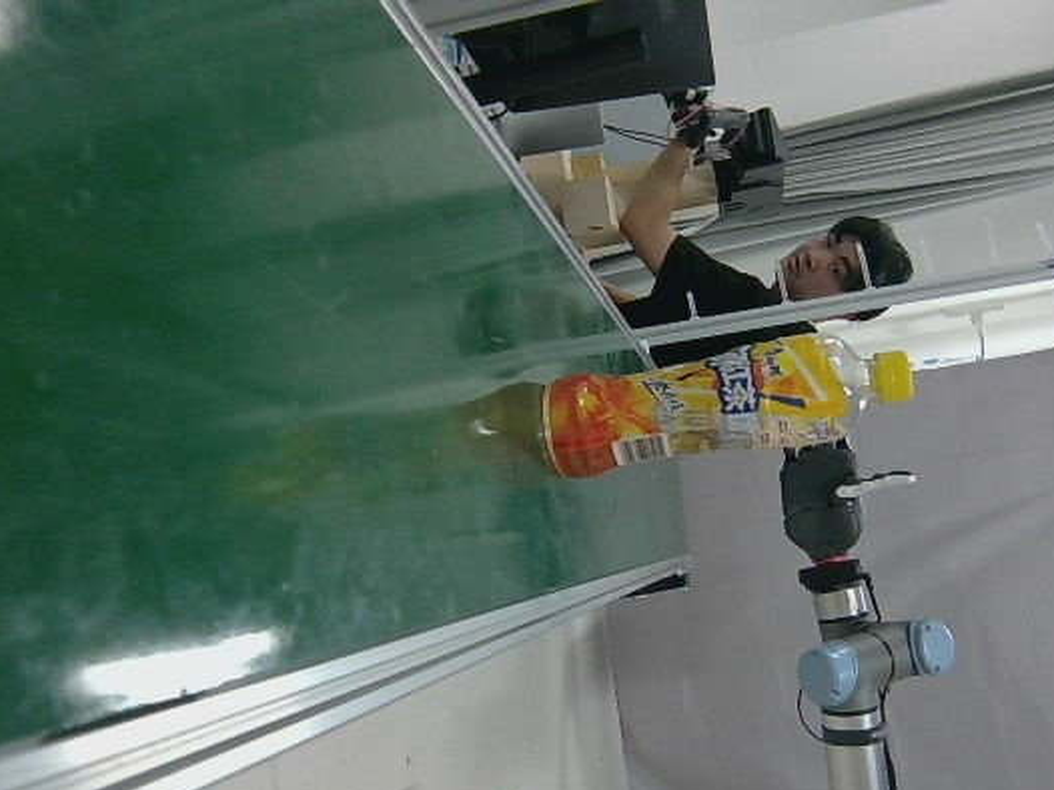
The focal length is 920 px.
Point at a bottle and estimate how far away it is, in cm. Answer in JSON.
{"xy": [788, 391], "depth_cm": 57.1}
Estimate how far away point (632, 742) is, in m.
1.70
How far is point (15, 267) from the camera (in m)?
0.16
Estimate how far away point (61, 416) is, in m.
0.17
